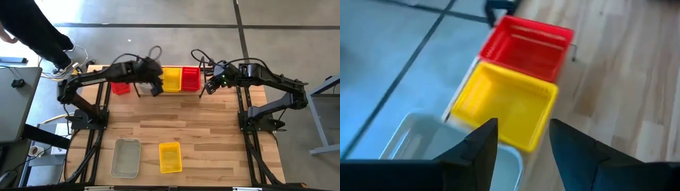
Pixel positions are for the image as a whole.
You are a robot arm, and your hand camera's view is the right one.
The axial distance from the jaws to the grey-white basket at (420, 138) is 15 cm.
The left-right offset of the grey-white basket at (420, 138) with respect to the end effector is 17 cm left.
